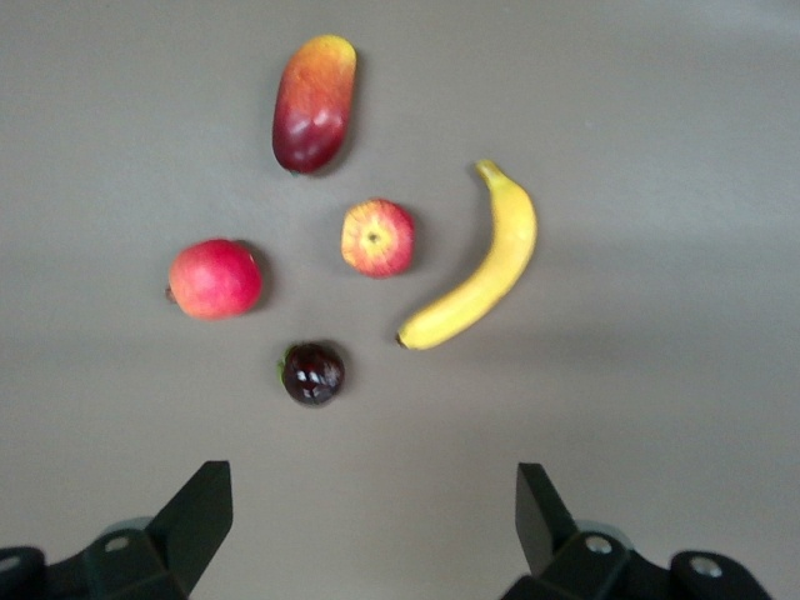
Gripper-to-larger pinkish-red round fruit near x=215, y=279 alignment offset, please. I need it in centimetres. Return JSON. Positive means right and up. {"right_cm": -15.5, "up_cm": 6.2}
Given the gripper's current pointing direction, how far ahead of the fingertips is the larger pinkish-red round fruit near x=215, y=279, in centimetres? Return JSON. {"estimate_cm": 26.5}
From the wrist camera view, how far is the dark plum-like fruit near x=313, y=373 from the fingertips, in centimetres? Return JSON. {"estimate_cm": 29.4}
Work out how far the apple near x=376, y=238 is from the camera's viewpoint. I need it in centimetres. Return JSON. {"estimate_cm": 41.4}
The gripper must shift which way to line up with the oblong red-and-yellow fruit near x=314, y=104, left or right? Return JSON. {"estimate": "left"}
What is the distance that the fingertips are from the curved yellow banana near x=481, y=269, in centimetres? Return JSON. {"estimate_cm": 30.8}
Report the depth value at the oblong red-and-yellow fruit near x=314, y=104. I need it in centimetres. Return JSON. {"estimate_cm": 40.7}
